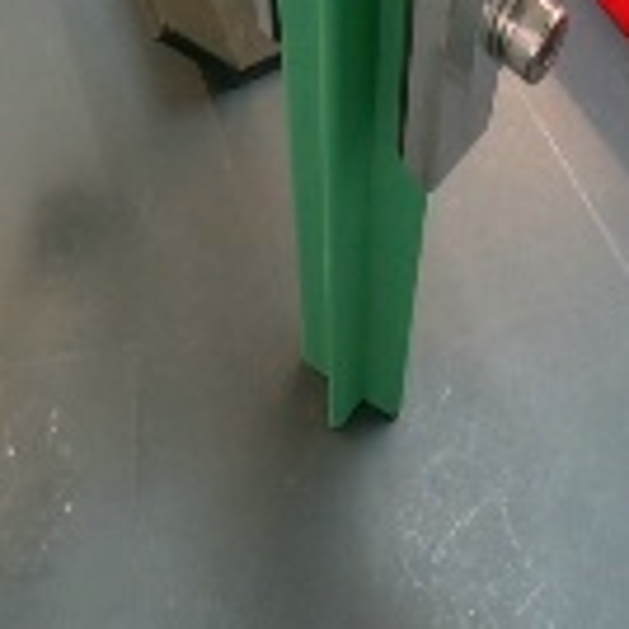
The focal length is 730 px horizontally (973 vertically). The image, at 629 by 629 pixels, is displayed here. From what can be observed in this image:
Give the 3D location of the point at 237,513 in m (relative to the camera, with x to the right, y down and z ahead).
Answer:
(-0.023, 0.045, 0.228)

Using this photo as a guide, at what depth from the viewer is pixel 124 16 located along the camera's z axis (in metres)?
0.294

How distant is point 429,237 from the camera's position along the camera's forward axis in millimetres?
260

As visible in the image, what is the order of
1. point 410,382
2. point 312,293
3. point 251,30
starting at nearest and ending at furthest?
1. point 312,293
2. point 410,382
3. point 251,30

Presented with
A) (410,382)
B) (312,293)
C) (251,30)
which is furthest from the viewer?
(251,30)

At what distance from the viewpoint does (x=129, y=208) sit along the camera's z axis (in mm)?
264

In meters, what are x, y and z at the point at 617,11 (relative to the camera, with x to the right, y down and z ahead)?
(0.126, -0.094, 0.291)

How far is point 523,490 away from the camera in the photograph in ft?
0.756

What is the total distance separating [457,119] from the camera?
0.432ft

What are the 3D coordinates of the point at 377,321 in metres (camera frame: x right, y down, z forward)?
(0.018, 0.001, 0.212)

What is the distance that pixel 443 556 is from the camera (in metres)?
0.224

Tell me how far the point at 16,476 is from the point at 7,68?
126 mm

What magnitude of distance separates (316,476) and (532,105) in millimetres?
139

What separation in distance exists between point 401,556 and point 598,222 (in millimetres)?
117

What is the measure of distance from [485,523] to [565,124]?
12.3 centimetres

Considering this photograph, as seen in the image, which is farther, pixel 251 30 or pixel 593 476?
pixel 251 30

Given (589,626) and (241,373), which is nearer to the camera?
(589,626)

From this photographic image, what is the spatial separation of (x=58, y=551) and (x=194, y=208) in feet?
0.314

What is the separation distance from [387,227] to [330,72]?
4.9 centimetres

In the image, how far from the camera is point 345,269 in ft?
0.613

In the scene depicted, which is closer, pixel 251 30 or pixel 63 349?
pixel 63 349

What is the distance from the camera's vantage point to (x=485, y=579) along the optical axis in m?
0.222

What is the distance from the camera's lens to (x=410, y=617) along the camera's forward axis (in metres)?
0.218
